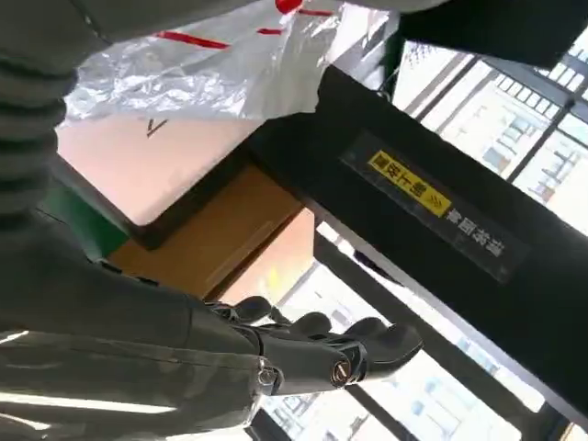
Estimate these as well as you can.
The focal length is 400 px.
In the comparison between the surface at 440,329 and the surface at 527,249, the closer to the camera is the surface at 527,249.
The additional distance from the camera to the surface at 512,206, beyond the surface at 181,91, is 7.0 cm.
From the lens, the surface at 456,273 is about 36.1 cm away.
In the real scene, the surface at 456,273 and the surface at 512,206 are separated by 9.2 cm, point to point.
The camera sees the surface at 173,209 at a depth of 41.5 cm.
